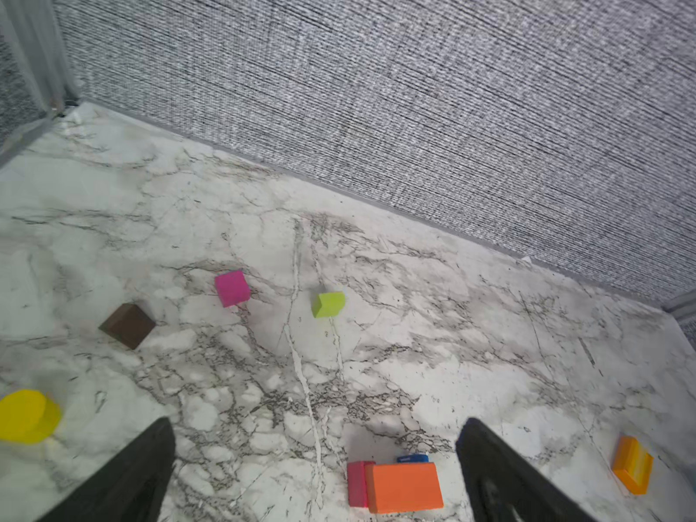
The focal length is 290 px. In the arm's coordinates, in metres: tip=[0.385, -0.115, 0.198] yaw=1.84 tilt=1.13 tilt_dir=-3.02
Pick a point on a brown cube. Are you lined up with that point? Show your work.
Brown cube: at (127, 325)
Where the gripper would land if lowered straight down: (242, 476)
Offset right in the image ≈ -0.118 m
Offset up in the image ≈ 0.105 m
Image right, in the arm's axes = (cos(yaw), sin(yaw)) = (cos(1.84), sin(1.84)) = (-0.266, 0.964)
Image up, in the arm's axes = (-sin(yaw), cos(yaw)) = (-0.964, -0.266)
Move = offset right × image right + offset up × image up = -0.118 × (-0.266, 0.964) + 0.105 × (-0.964, -0.266) = (-0.070, -0.142) m
New position = tip + move = (0.385, -0.115) + (-0.070, -0.142) = (0.315, -0.257) m
Distance to move = √((-0.070)² + (-0.142)²) = 0.158 m
Lined up (within 0.02 m)? 0.158 ≥ 0.02, so no
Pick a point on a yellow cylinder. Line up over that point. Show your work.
Yellow cylinder: at (23, 419)
Where the gripper would land if lowered straight down: (242, 476)
Offset right in the image ≈ -0.154 m
Offset up in the image ≈ 0.028 m
Image right, in the arm's axes = (cos(yaw), sin(yaw)) = (cos(1.84), sin(1.84)) = (-0.266, 0.964)
Image up, in the arm's axes = (-sin(yaw), cos(yaw)) = (-0.964, -0.266)
Move = offset right × image right + offset up × image up = -0.154 × (-0.266, 0.964) + 0.028 × (-0.964, -0.266) = (0.014, -0.156) m
New position = tip + move = (0.385, -0.115) + (0.014, -0.156) = (0.399, -0.271) m
Distance to move = √(0.014² + (-0.156)²) = 0.157 m
Lined up to begin with (within 0.02 m)? 0.157 ≥ 0.02, so no
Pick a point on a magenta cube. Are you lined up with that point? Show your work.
Magenta cube: at (232, 287)
Where the gripper would land if lowered straight down: (242, 476)
Offset right in the image ≈ -0.035 m
Offset up in the image ≈ 0.157 m
Image right, in the arm's axes = (cos(yaw), sin(yaw)) = (cos(1.84), sin(1.84)) = (-0.266, 0.964)
Image up, in the arm's axes = (-sin(yaw), cos(yaw)) = (-0.964, -0.266)
Move = offset right × image right + offset up × image up = -0.035 × (-0.266, 0.964) + 0.157 × (-0.964, -0.266) = (-0.142, -0.076) m
New position = tip + move = (0.385, -0.115) + (-0.142, -0.076) = (0.243, -0.191) m
Distance to move = √((-0.142)² + (-0.076)²) = 0.161 m
Lined up (within 0.02 m)? 0.161 ≥ 0.02, so no
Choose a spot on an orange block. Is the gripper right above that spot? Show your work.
Orange block: at (403, 486)
Where the gripper would land if lowered straight down: (242, 476)
Offset right in the image ≈ 0.121 m
Offset up in the image ≈ -0.008 m
Image right, in the arm's axes = (cos(yaw), sin(yaw)) = (cos(1.84), sin(1.84)) = (-0.266, 0.964)
Image up, in the arm's axes = (-sin(yaw), cos(yaw)) = (-0.964, -0.266)
Move = offset right × image right + offset up × image up = 0.121 × (-0.266, 0.964) + (-0.008) × (-0.964, -0.266) = (-0.024, 0.119) m
New position = tip + move = (0.385, -0.115) + (-0.024, 0.119) = (0.361, 0.004) m
Distance to move = √((-0.024)² + 0.119²) = 0.121 m
Lined up (within 0.02 m)? 0.121 ≥ 0.02, so no
